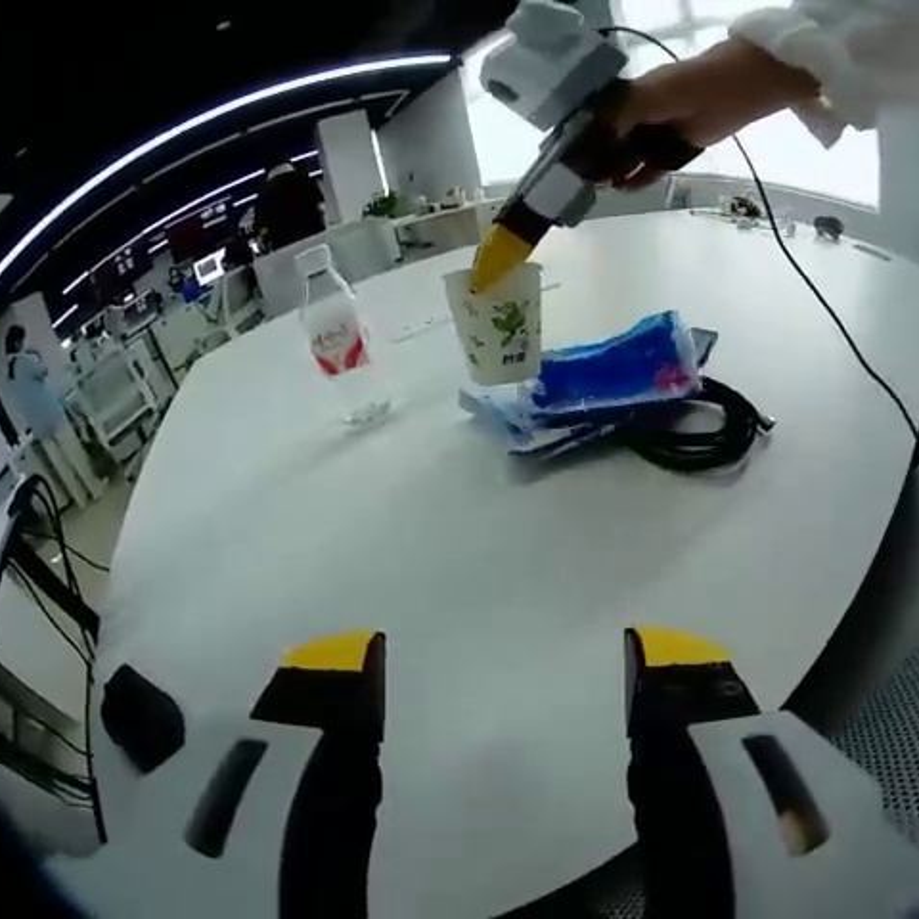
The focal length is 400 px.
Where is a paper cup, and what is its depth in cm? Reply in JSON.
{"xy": [498, 320], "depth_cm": 25.1}
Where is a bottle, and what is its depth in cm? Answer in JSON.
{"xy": [332, 326], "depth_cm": 30.5}
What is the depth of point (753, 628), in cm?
16.4
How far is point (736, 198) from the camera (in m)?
1.329
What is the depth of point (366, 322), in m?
0.650
